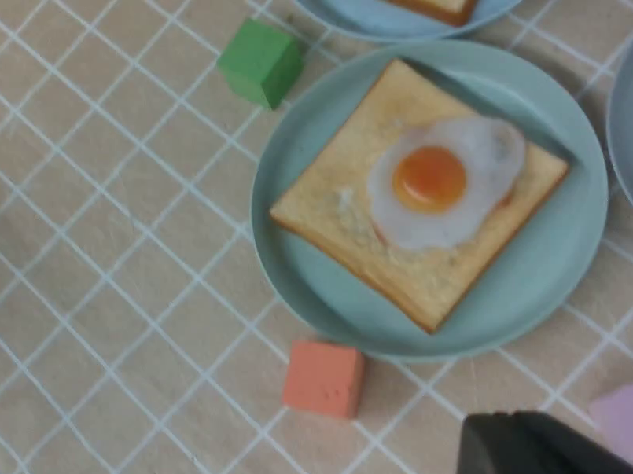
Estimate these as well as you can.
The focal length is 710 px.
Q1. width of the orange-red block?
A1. 0.038 m.

